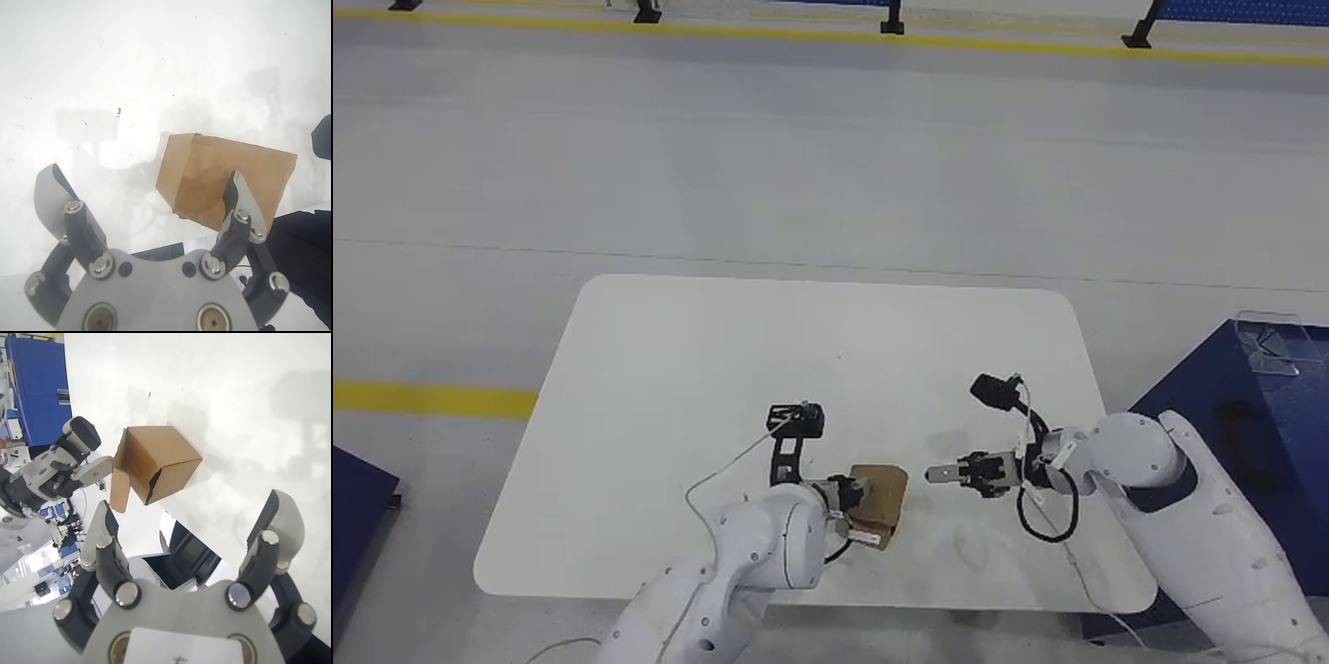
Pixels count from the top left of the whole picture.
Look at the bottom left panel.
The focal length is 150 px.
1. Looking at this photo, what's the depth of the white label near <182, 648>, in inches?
about 1.8 in
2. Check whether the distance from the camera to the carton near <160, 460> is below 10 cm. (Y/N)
N
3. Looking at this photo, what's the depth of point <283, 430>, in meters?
about 0.136 m
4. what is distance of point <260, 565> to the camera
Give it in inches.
about 2.4 in
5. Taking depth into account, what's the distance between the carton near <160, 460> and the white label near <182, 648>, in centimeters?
about 16.5 cm
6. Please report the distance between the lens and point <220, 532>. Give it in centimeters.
about 24.4 cm
